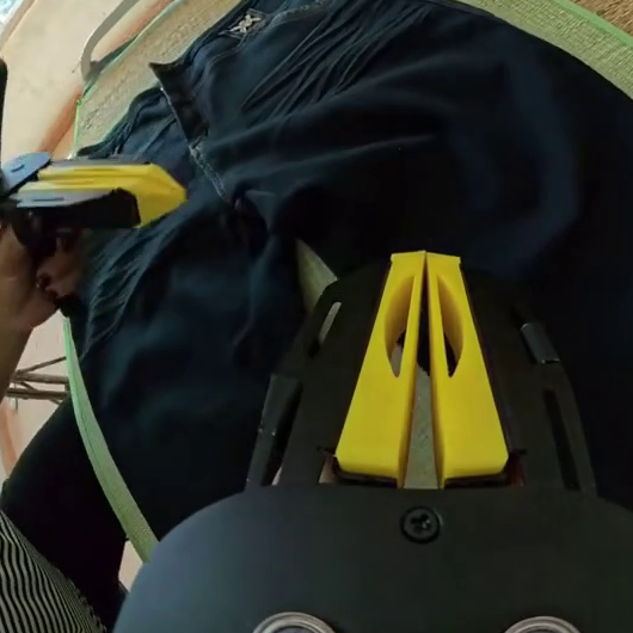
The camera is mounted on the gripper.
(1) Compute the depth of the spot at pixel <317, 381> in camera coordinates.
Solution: 79 millimeters
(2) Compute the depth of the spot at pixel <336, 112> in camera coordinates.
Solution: 195 millimeters
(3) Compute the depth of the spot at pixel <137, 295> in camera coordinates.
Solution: 281 millimeters
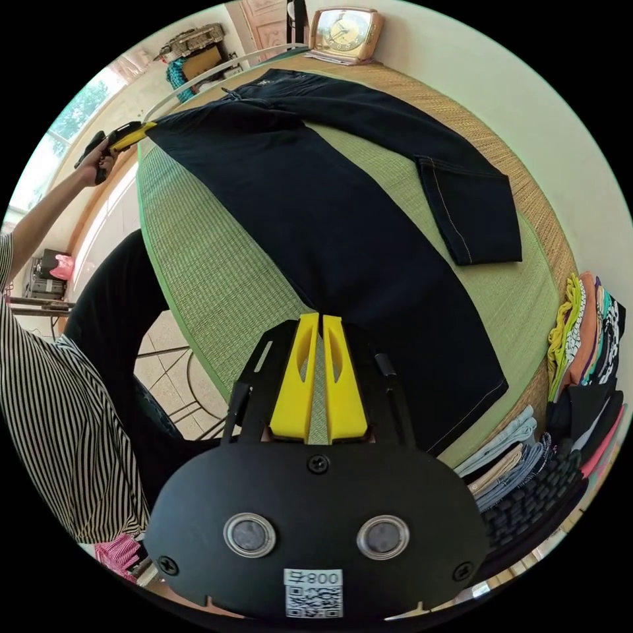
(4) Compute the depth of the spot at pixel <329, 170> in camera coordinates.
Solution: 188 millimeters
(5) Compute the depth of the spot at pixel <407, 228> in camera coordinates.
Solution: 197 millimeters
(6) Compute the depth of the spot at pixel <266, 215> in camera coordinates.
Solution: 189 millimeters
